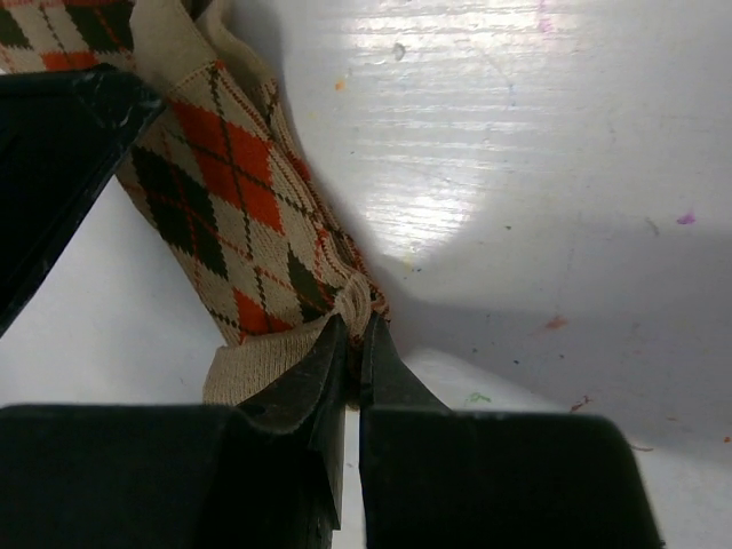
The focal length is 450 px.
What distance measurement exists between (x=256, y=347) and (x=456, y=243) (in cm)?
9.1

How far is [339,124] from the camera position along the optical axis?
137mm

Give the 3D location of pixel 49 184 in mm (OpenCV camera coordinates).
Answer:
(-89, -24, 122)

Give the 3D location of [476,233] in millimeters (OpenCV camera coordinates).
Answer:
(29, -11, 128)

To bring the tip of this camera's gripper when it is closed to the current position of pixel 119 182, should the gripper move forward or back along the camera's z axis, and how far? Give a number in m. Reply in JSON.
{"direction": "forward", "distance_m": 0.054}

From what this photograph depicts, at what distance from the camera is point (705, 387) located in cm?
11.2

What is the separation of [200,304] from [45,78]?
112 mm

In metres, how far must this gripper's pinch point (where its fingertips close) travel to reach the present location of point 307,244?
0.033

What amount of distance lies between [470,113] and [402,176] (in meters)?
0.027

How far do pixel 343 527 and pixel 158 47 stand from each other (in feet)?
0.497

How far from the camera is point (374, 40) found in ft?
0.399

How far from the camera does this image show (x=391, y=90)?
12.4 centimetres

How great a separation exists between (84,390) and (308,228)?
27.2 cm

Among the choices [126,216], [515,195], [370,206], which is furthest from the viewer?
[126,216]

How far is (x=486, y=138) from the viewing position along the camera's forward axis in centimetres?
11.7

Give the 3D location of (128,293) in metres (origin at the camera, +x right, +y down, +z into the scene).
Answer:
(-0.130, 0.011, 0.236)

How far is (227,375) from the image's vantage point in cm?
17.5

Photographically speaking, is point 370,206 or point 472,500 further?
point 370,206

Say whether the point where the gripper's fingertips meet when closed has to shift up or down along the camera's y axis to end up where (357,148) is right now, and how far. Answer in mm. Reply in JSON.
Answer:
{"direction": "up", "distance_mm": 56}

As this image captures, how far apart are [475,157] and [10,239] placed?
0.415 feet

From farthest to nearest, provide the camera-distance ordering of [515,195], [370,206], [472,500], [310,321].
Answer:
1. [310,321]
2. [370,206]
3. [515,195]
4. [472,500]

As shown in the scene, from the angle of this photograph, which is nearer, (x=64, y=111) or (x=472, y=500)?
(x=472, y=500)

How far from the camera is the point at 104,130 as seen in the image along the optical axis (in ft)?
0.415

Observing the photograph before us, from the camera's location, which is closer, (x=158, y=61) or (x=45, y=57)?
(x=158, y=61)

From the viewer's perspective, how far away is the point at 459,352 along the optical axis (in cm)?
14.6

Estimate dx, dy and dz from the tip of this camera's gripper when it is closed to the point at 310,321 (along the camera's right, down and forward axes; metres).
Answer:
(-0.018, 0.000, 0.015)

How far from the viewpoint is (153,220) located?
0.186 metres
